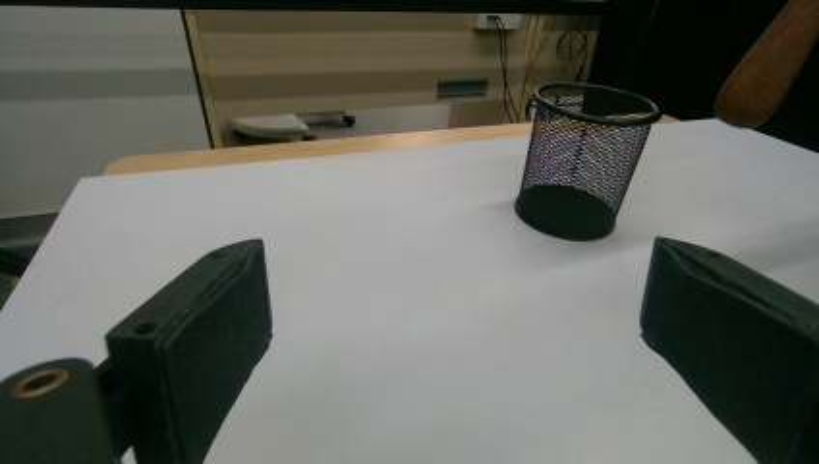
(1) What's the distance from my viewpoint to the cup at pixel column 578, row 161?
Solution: 0.295 metres
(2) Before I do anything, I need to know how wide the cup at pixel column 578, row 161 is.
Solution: 0.074 metres
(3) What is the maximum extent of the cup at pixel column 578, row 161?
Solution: 0.123 metres
